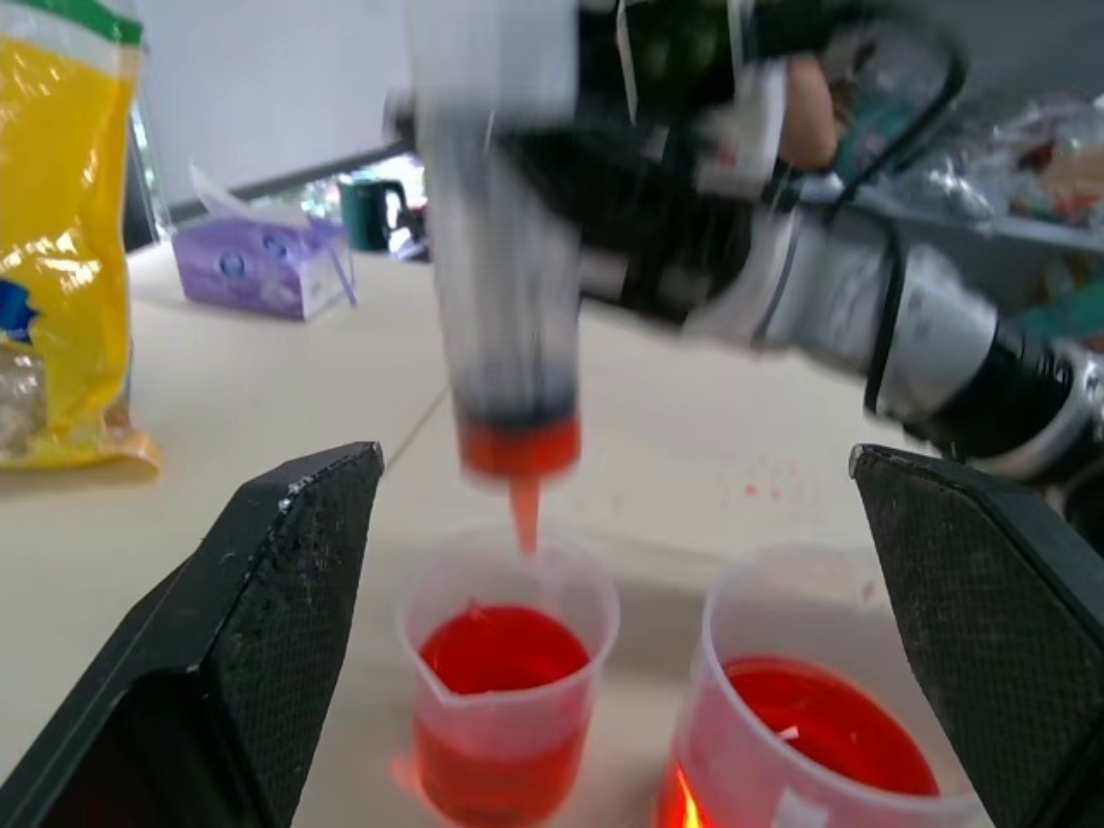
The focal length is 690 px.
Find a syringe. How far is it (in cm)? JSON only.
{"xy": [495, 61], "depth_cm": 15.0}
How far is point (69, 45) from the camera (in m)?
0.365
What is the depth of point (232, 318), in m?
0.579
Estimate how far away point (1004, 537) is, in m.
0.069
